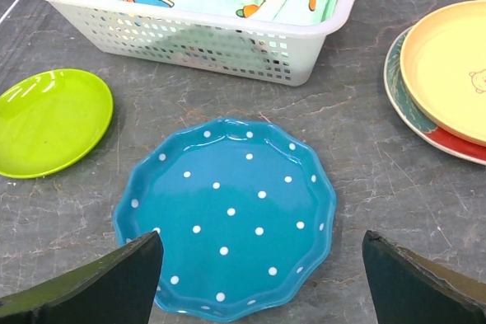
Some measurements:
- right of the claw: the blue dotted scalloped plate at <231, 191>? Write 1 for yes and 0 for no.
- 0
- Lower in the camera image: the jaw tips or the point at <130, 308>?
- In the camera image, the point at <130, 308> appears lower than the jaw tips.
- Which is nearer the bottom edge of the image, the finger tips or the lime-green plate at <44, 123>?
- The finger tips are nearer the bottom of the image than the lime-green plate at <44, 123>.
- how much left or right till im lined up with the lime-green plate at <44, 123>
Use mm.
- Estimate: 249 mm left.
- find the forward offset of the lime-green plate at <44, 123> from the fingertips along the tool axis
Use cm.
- Around 23.9 cm forward.
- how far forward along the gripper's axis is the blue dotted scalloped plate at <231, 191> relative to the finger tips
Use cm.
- That'd be 13.8 cm.
